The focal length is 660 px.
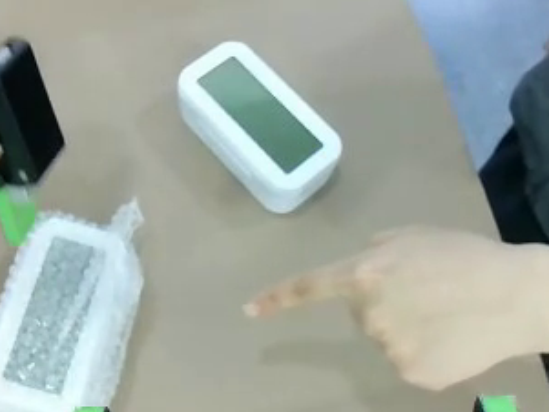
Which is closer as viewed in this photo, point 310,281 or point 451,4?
point 310,281

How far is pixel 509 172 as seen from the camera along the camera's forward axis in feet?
2.503

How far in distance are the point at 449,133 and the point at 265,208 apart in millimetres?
181

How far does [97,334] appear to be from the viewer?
1.391ft

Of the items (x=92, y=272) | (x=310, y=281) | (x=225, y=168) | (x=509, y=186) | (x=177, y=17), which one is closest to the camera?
(x=310, y=281)

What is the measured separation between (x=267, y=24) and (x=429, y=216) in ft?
0.754

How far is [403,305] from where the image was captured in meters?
0.339

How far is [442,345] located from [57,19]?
457 millimetres

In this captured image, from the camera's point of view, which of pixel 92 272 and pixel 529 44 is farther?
pixel 529 44

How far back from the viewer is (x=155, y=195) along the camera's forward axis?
529 millimetres

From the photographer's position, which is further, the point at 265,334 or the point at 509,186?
the point at 509,186

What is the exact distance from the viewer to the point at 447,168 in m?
0.564

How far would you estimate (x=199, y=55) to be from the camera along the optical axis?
1.915ft

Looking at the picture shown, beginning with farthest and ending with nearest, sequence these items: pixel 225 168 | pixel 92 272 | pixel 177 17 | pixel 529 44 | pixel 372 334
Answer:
pixel 529 44 → pixel 177 17 → pixel 225 168 → pixel 92 272 → pixel 372 334

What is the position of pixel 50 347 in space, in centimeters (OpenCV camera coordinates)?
(-14.7, 9.1, 41.2)

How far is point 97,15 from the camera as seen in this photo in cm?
59.1

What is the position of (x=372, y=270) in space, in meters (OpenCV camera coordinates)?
(0.052, 0.034, 0.346)

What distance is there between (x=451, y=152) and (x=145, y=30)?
11.67 inches

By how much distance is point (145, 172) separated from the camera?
0.536 m

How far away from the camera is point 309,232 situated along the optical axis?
0.530 meters

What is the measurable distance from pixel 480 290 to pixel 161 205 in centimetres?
28.0

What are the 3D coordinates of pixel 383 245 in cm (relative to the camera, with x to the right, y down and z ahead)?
(5.9, 2.1, 35.6)
